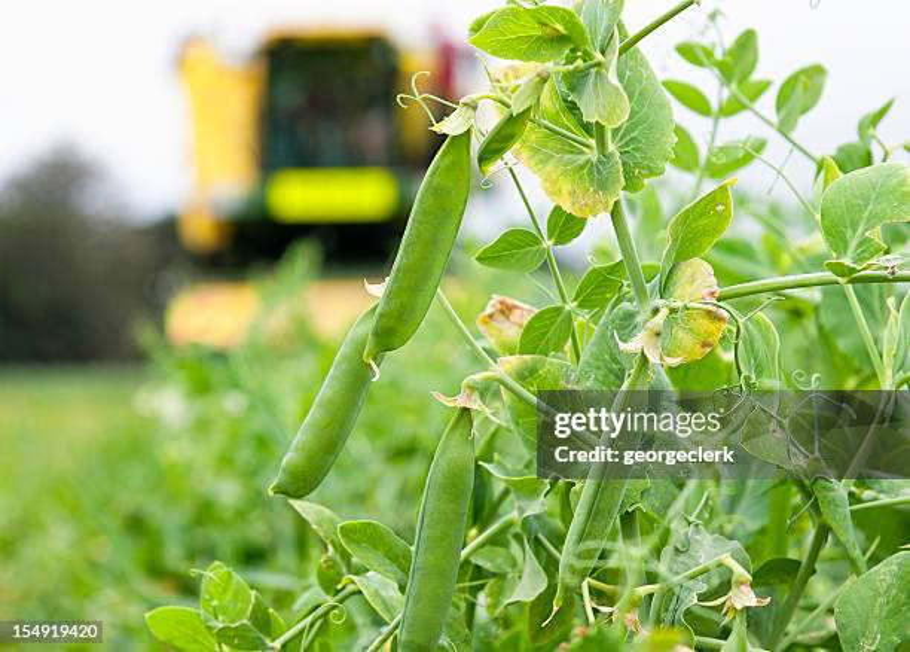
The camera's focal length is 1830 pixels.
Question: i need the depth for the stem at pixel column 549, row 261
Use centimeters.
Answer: 62.9 centimeters

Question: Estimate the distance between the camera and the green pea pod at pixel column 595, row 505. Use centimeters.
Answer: 54.9 centimeters

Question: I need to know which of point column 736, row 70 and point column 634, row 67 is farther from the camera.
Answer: point column 736, row 70

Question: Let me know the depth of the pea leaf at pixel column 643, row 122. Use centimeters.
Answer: 59.8 centimeters

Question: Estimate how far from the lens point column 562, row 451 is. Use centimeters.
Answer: 59.3 centimeters

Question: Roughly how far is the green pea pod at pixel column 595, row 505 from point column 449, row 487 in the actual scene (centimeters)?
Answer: 4.4 centimeters

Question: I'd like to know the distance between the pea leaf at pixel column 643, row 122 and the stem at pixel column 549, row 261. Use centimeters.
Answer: 6.1 centimeters

